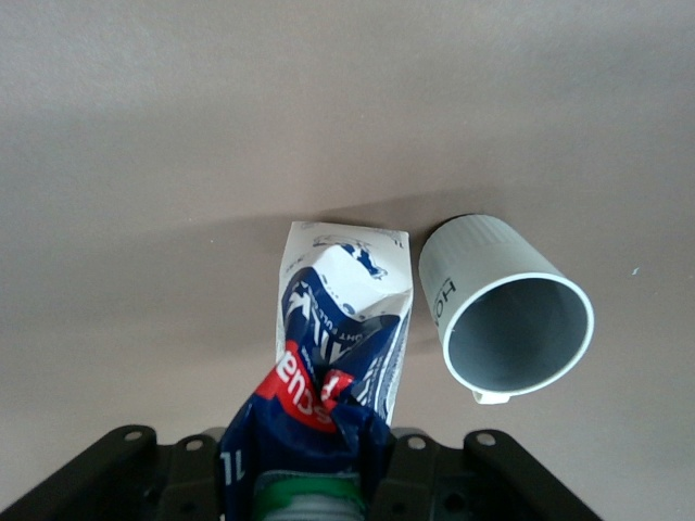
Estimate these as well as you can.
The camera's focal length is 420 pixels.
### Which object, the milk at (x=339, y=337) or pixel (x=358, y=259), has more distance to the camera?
Pixel (x=358, y=259).

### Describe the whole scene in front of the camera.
A black gripper at the bottom of the view is at a crumpled blue, white and red carton with a green part near the jaws. To the right of the carton, a white mug lies with its open end facing the camera. Both are set against a plain greyish-beige surface.

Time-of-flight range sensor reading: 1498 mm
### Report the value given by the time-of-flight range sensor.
The time-of-flight range sensor reads 1498 mm.

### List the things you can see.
A carton, a white mug, black gripper jaws, a plain surface

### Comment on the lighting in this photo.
Dim and soft, with faint shadows

